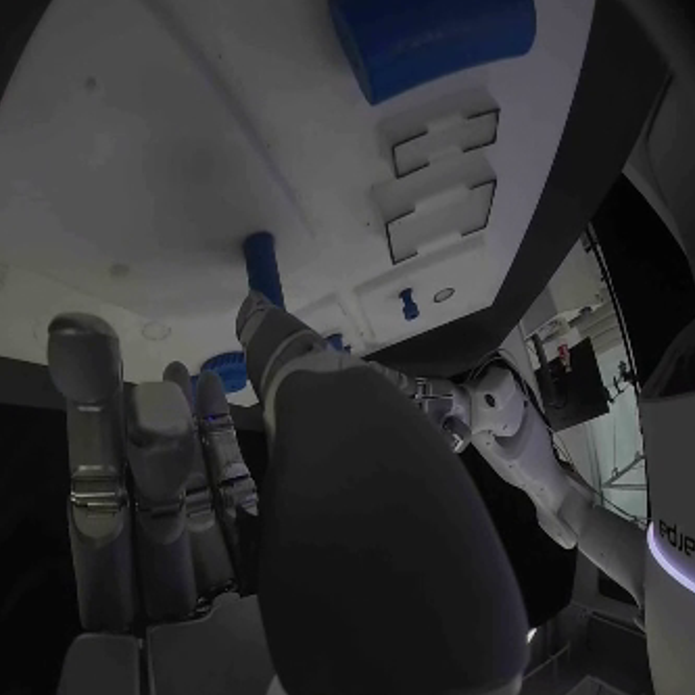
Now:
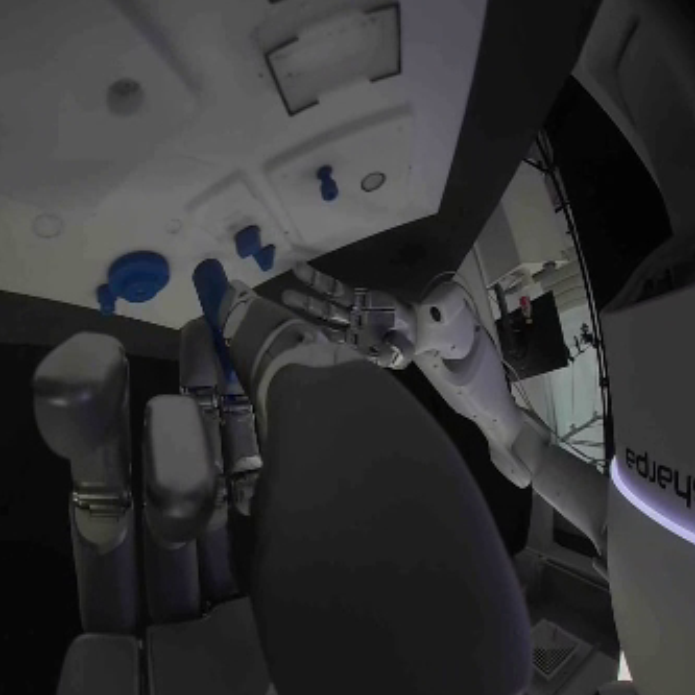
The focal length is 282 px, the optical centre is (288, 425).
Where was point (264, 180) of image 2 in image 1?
[352, 298]
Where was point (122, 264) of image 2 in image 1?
[218, 362]
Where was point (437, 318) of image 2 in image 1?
[491, 404]
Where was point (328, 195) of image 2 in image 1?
[410, 315]
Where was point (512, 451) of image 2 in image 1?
[558, 515]
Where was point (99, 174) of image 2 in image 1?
[216, 298]
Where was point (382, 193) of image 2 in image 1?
[450, 301]
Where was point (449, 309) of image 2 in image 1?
[502, 396]
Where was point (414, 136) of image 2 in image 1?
[482, 257]
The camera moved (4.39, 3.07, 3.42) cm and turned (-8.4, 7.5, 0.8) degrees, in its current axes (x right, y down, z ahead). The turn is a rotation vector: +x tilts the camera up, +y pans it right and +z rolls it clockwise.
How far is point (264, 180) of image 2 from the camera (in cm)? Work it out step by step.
Same point in image 1: (352, 298)
Lens distortion: too large to triangulate
Depth ≈ 18.5 cm
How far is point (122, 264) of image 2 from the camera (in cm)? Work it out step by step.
Same point in image 1: (218, 362)
Lens distortion: too large to triangulate
Depth ≈ 20.9 cm
